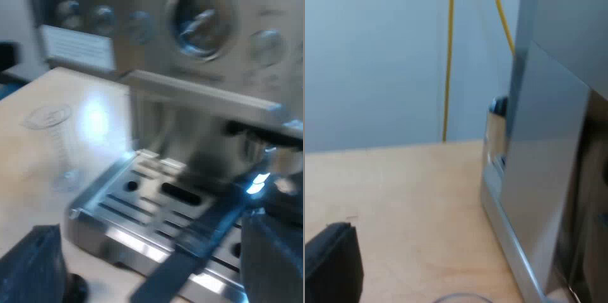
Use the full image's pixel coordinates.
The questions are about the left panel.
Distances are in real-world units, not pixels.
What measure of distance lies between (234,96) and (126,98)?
48.8 cm

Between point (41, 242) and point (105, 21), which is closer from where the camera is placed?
point (41, 242)

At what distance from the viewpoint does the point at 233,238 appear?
0.382 meters

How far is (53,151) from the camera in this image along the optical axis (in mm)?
606

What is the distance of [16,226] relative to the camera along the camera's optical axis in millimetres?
491

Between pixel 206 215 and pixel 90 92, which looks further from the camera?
pixel 90 92

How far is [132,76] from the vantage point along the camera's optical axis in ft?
0.905

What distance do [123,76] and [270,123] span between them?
0.364ft

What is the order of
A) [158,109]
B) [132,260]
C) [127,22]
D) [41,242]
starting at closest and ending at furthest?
[41,242] → [127,22] → [132,260] → [158,109]

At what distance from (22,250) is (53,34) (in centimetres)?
24.1

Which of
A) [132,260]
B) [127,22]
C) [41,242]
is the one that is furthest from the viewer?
[132,260]

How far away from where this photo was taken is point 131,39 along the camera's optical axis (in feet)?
0.846

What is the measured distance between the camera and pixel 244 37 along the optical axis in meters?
0.211

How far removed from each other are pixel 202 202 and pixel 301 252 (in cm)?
33.8

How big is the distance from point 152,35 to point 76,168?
0.357m

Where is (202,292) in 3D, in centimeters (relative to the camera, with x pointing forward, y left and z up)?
(35.6, -4.7, -13.0)

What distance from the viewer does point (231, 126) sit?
0.307 metres

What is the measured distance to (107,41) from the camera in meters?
0.271

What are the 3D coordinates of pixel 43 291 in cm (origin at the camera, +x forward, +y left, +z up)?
(9.7, 2.7, -3.6)

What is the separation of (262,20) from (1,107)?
62.0 centimetres

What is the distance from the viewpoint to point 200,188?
0.439 meters

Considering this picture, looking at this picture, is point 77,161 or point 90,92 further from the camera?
point 90,92

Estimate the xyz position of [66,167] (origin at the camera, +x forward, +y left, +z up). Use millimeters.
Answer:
(572, 127, -24)
